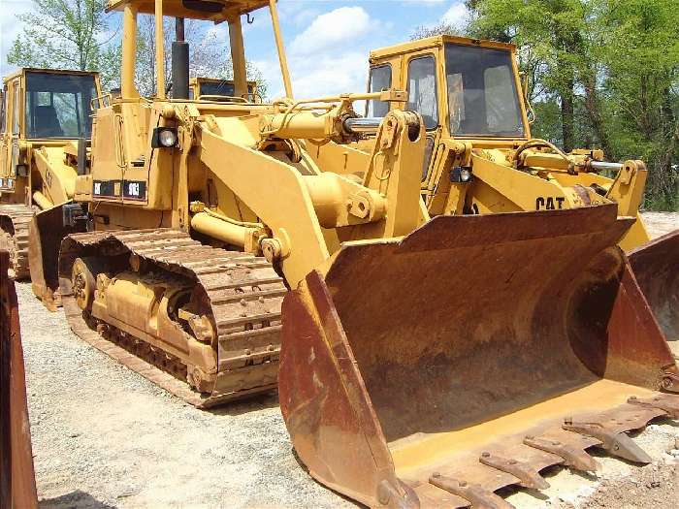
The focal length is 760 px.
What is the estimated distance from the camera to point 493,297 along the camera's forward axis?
4.63m

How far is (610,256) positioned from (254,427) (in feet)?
8.08

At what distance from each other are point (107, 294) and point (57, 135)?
4.90 metres

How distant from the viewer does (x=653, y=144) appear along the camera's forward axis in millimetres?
19172

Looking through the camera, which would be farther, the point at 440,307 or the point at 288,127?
the point at 288,127

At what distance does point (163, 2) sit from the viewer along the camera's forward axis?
6297 mm

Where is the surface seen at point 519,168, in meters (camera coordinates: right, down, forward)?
(1.98, -0.95, 8.36)

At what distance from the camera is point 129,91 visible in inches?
248

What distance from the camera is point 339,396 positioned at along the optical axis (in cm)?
346

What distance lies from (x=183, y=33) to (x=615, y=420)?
4.58 m

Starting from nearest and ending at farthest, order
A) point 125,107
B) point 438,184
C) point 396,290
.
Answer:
point 396,290 < point 125,107 < point 438,184

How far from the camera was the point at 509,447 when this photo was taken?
12.7ft

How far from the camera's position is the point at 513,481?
3.51 meters

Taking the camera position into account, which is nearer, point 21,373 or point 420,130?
point 21,373

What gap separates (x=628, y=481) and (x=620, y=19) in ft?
58.9

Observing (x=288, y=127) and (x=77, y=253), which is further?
(x=77, y=253)

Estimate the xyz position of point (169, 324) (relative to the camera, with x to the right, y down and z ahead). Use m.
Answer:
(-1.15, 0.47, 5.11)

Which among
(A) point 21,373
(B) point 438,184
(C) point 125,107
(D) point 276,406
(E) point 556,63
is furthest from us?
(E) point 556,63

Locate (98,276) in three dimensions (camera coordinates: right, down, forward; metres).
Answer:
(-2.02, 0.19, 6.37)

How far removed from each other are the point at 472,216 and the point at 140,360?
10.2 feet

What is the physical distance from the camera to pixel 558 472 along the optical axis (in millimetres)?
3787

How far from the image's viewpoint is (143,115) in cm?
617

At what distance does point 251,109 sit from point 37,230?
316 cm
